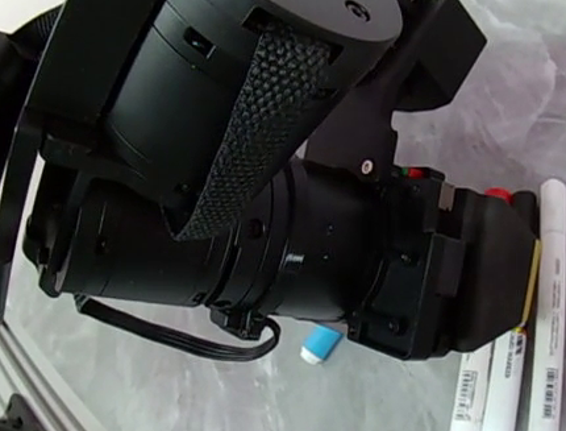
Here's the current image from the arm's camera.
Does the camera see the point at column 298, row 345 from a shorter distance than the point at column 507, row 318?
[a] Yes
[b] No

b

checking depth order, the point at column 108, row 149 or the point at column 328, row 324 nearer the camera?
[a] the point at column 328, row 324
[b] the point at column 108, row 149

b

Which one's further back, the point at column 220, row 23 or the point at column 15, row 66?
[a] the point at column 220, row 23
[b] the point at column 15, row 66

b

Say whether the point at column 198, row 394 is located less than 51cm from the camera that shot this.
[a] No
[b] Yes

b

